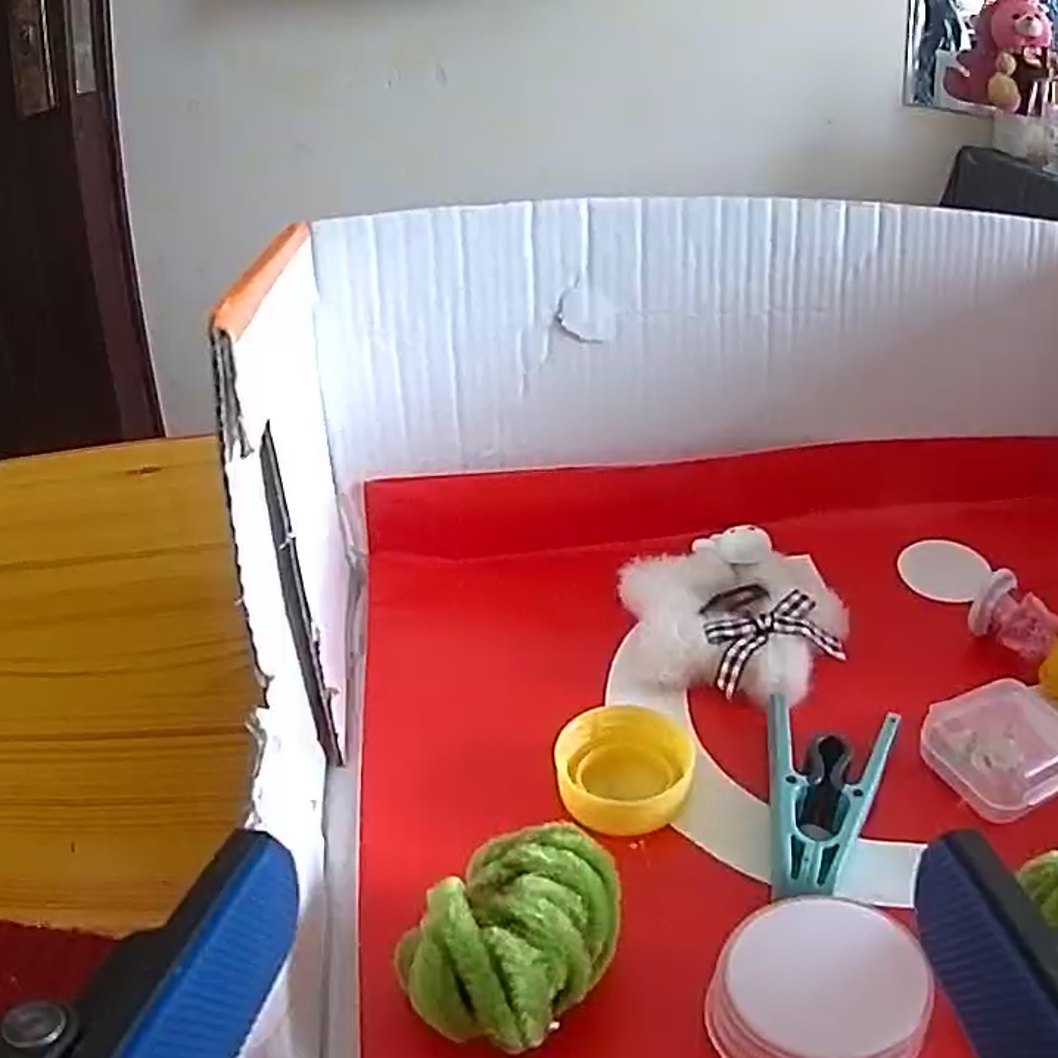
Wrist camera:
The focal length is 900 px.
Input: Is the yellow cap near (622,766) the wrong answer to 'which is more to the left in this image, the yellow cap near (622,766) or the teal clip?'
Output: no
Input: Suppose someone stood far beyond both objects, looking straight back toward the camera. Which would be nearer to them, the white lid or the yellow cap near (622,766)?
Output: the yellow cap
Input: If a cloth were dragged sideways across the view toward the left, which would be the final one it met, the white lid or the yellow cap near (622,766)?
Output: the yellow cap
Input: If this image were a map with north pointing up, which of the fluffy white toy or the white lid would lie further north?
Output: the fluffy white toy
